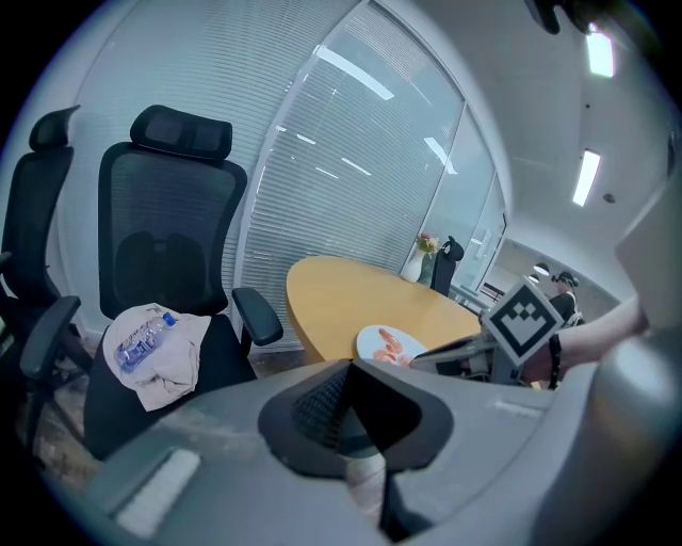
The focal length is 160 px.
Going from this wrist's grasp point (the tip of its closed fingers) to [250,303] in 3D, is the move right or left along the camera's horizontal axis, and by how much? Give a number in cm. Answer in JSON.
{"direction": "left", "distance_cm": 26.1}

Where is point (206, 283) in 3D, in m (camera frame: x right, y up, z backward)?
(-0.478, -0.029, -0.458)

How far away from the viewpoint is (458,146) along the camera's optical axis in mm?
898

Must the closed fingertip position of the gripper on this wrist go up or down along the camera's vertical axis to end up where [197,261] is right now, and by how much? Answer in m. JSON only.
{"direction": "up", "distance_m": 0.097}

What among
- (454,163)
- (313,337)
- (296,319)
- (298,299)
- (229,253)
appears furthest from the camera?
(454,163)

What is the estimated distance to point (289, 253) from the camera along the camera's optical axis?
29.30 inches

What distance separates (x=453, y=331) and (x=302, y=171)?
0.826 meters

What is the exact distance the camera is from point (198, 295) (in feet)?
1.461

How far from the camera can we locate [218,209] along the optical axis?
1.444 feet

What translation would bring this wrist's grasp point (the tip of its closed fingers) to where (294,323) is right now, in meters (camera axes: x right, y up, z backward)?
(-0.090, -0.029, -0.147)

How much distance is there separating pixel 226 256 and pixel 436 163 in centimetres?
137.1

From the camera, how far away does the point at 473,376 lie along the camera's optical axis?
0.137 metres

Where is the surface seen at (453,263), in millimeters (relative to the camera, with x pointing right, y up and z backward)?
(972, 97, -1261)

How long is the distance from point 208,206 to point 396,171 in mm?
916

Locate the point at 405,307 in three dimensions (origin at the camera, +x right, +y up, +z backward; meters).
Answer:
(0.192, -0.102, -0.476)

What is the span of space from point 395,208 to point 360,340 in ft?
2.907

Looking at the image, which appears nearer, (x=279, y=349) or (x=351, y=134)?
(x=351, y=134)

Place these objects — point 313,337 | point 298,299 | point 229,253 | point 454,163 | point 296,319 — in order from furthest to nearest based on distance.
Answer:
1. point 454,163
2. point 229,253
3. point 298,299
4. point 296,319
5. point 313,337

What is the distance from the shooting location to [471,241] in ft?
5.311

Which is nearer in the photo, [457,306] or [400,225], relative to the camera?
[457,306]

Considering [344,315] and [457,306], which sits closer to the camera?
[344,315]

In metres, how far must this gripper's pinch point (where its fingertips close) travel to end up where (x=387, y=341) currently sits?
0.180

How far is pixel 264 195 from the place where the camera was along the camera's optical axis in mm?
584

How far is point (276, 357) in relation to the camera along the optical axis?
0.921 m

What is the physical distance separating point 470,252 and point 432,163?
1.406 meters

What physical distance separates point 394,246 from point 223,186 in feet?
3.218

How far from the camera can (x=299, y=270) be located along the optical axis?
1.517ft
